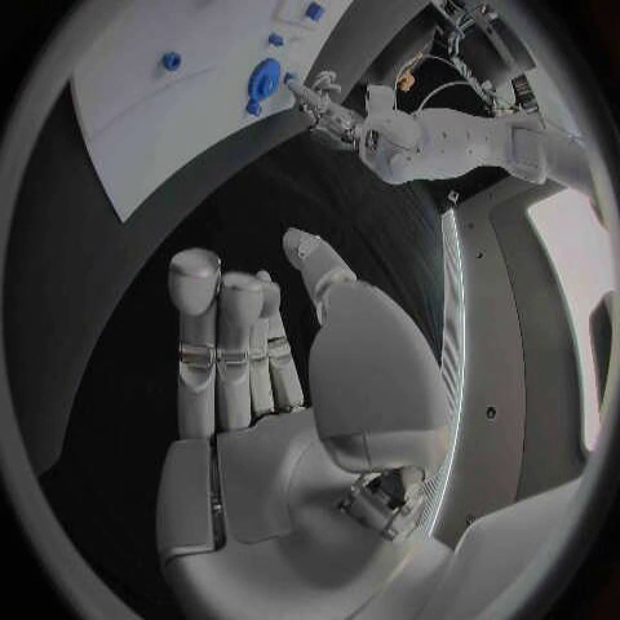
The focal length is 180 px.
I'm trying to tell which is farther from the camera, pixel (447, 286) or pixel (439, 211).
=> pixel (439, 211)
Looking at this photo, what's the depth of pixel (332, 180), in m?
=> 0.94
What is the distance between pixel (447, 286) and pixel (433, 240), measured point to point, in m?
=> 0.44
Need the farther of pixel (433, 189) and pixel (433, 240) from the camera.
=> pixel (433, 189)
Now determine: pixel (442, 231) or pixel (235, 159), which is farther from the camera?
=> pixel (442, 231)
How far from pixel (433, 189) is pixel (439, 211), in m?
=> 0.30
